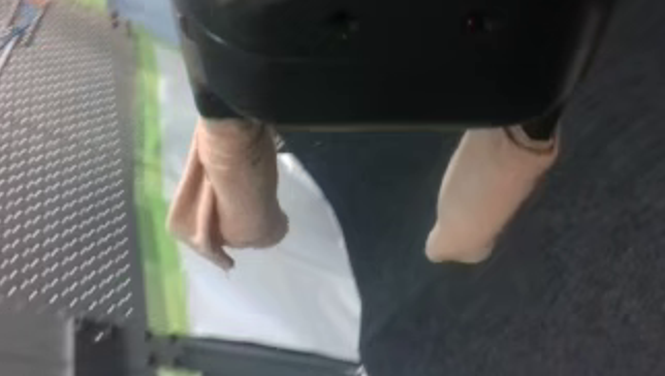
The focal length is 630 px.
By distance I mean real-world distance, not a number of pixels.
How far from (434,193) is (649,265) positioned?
1.071 feet

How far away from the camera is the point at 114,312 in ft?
2.187

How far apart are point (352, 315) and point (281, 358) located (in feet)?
0.644

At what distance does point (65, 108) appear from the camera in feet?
2.784

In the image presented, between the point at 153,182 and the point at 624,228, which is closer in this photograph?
the point at 624,228

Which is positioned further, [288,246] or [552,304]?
[288,246]

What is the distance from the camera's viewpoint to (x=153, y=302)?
2.334ft

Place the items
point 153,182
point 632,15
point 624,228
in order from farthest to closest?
point 153,182 > point 632,15 > point 624,228

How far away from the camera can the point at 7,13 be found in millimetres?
919

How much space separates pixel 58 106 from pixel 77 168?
11.7 centimetres

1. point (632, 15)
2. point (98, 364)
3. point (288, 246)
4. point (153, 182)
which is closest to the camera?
point (98, 364)

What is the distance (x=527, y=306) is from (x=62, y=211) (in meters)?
0.555

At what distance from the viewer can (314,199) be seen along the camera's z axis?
114.6 cm

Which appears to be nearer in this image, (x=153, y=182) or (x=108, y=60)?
(x=153, y=182)

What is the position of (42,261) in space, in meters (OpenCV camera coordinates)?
(-0.301, 0.076, 0.651)

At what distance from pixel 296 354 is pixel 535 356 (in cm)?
29.3

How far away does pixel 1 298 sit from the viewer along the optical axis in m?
0.593

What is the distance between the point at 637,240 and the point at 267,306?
0.455 metres

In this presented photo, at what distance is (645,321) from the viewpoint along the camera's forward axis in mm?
651

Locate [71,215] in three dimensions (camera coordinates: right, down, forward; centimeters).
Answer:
(-30.1, 3.2, 72.3)

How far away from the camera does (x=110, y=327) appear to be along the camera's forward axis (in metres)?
0.647

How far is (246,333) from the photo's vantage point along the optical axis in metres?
0.776

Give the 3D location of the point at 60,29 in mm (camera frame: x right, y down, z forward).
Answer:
(-423, -246, 976)
